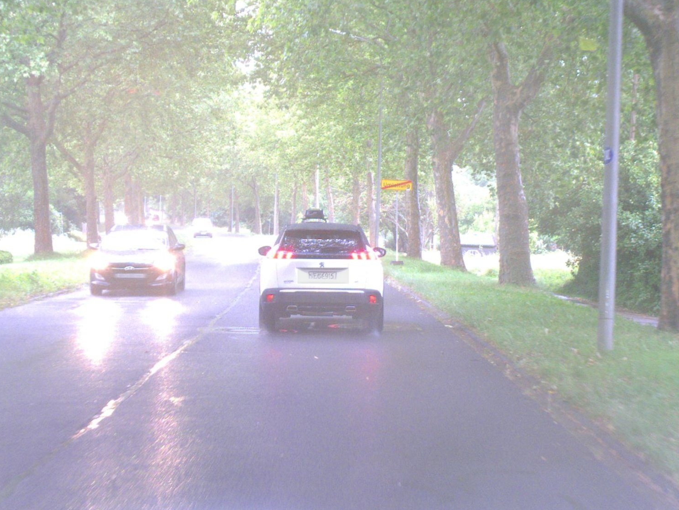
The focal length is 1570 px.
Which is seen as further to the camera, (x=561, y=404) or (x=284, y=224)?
(x=284, y=224)

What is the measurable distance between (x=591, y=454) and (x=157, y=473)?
2.90m

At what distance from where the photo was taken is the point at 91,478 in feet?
30.9

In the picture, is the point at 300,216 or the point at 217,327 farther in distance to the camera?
the point at 217,327

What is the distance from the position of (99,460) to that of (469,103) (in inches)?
1457

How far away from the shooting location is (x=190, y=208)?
834 inches

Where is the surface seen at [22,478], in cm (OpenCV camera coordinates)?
(-190, 133, 949)

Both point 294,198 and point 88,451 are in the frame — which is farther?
point 294,198

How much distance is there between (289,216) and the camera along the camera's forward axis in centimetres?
2122

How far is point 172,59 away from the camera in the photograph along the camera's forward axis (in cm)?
5754

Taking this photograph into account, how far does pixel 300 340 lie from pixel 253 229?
1694 mm

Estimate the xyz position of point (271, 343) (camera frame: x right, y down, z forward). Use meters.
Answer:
(-0.91, 1.18, 21.14)

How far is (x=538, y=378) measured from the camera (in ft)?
51.7

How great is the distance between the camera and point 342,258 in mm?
21150

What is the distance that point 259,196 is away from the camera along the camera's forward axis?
2131cm

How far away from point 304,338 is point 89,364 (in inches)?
188

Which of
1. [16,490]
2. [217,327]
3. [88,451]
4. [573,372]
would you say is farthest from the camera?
[217,327]

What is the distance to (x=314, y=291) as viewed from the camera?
69.5 ft

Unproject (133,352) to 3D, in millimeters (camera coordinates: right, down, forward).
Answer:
(-2359, 1107, 18043)

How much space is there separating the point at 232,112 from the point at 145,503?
64.3 metres

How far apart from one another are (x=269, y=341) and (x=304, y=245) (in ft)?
4.86

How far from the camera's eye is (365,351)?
19.0 metres

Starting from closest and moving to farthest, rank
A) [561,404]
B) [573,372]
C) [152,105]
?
[561,404] < [573,372] < [152,105]
